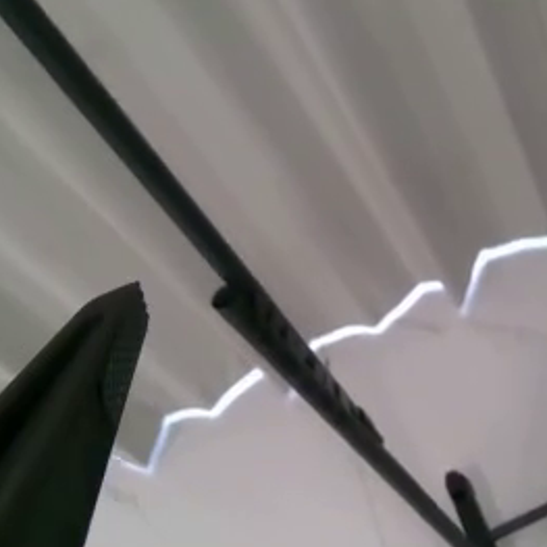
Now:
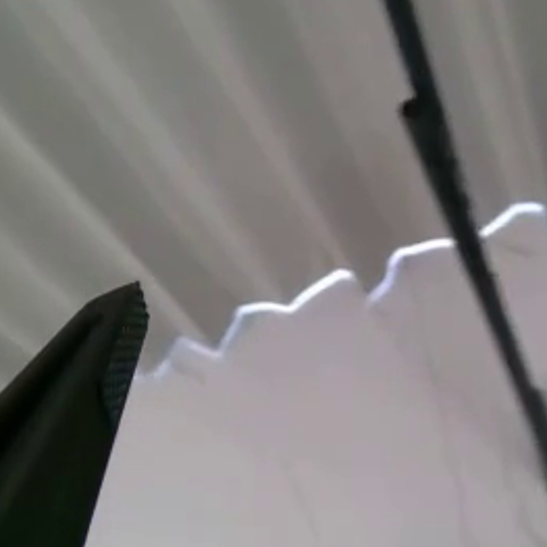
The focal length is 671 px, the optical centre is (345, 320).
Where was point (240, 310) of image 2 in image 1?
[166, 421]
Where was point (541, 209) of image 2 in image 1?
[443, 288]
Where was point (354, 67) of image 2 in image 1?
[234, 181]
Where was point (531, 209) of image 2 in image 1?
[434, 287]
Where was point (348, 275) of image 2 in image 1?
[265, 374]
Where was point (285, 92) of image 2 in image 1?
[169, 214]
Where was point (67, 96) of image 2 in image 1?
out of view
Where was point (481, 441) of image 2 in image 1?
[413, 534]
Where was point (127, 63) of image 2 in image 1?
[3, 210]
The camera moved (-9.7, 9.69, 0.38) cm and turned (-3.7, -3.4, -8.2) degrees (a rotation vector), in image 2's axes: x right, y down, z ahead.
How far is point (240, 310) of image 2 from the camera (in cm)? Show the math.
Same point in image 1: (166, 421)
Lens distortion: small
With the camera's turn undone = (166, 421) rotated by (3.7, 3.4, 8.2) degrees = (200, 353)
Shift in y = 353 - 310 = 43 px
Pixels from centre = 353 - 320 = 33 px
Depth = (focal length * move down - pixels from centre * move ahead) / shift = (671 * 9.69 - 33 * 0.38) / 43 = (6501.99 - 12.54) / 43 = 6489.45 / 43 = 150.9 cm
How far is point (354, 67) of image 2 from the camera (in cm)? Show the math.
Same point in image 1: (234, 181)
Lens distortion: small
With the camera's turn undone = (234, 181) rotated by (3.7, 3.4, 8.2) degrees = (297, 125)
Shift in y = 125 - 67 = 58 px
Pixels from centre = 125 - 320 = -195 px
Depth = (focal length * move down - pixels from centre * move ahead) / shift = (671 * 9.69 - (-195) * 0.38) / 58 = (6501.99 - (-74.1)) / 58 = 6576.09 / 58 = 113.4 cm
